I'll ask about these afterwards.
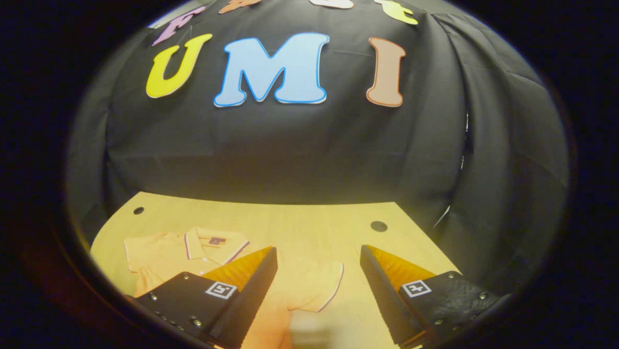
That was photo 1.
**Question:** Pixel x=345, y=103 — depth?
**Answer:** Approximately 45.1 centimetres.

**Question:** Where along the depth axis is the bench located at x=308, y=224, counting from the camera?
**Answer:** Around 44.3 centimetres.

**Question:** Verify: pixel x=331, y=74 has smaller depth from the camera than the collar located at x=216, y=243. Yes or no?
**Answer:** no

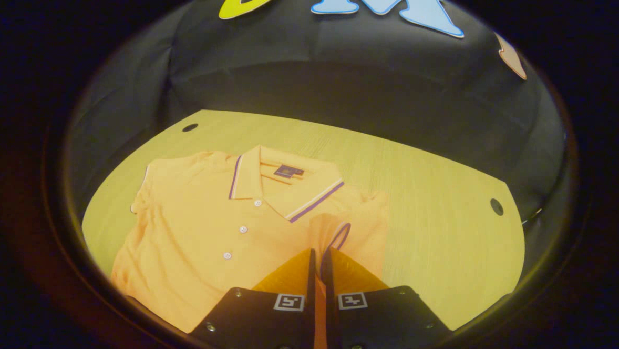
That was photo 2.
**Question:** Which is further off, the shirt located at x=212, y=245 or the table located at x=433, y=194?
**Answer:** The more distant is the table.

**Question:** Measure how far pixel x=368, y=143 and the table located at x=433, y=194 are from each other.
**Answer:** Around 18.1 centimetres.

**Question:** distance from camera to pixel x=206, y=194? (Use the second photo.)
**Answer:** The camera is 20.4 centimetres from pixel x=206, y=194.

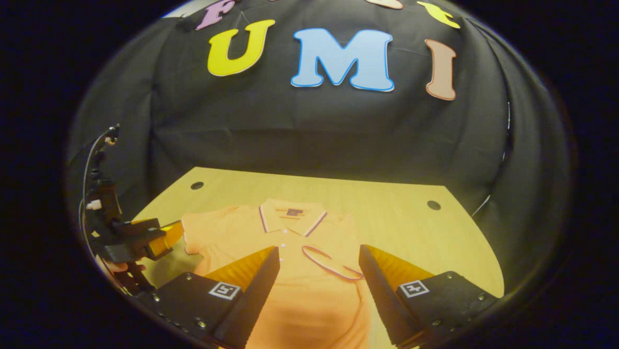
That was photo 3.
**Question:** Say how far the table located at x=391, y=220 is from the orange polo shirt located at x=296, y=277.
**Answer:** Close to 27.8 centimetres.

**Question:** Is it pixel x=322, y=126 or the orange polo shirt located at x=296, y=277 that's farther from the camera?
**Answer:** The farther one is pixel x=322, y=126.

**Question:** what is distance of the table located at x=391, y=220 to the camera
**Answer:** 37.7 centimetres from the camera.

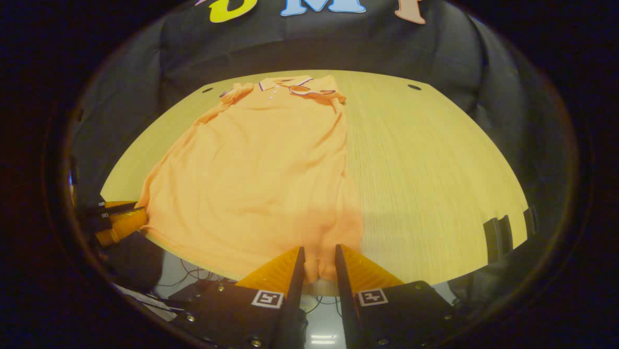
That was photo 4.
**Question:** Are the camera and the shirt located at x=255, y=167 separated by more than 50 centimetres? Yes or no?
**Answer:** no

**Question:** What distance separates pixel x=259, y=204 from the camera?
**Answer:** It's 17.2 centimetres away.

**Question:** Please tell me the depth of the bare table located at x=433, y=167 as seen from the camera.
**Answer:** The bare table located at x=433, y=167 sits about 19.3 centimetres away.

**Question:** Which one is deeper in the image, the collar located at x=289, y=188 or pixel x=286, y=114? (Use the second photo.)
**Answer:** Farther: pixel x=286, y=114

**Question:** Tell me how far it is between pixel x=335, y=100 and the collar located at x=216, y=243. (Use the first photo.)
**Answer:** Close to 54.2 centimetres.

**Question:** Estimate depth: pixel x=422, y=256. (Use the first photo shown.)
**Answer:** I'd estimate 29.1 centimetres.

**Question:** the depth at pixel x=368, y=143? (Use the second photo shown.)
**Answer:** Around 34.2 centimetres.

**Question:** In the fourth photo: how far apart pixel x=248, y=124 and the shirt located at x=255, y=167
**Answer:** About 12.6 centimetres.

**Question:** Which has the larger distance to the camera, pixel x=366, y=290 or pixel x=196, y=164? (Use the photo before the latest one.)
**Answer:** It's pixel x=196, y=164.

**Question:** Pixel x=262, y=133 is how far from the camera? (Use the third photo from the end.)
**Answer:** Around 34.0 centimetres.

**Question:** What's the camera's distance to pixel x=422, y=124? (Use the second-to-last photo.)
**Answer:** Depth: 46.6 centimetres.

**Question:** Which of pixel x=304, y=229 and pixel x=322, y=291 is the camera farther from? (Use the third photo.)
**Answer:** Pixel x=304, y=229 is more distant.

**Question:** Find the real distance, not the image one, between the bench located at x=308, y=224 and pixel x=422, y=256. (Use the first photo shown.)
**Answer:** 32.1 centimetres or so.

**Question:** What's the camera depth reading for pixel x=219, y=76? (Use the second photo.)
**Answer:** I'd say 37.6 centimetres.

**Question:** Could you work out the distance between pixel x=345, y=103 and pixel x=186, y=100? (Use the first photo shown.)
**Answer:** 51.5 centimetres

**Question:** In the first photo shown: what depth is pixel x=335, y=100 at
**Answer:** Pixel x=335, y=100 sits about 44.5 centimetres away.

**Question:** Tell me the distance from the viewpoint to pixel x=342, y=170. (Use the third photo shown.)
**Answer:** The camera is 58.2 centimetres from pixel x=342, y=170.

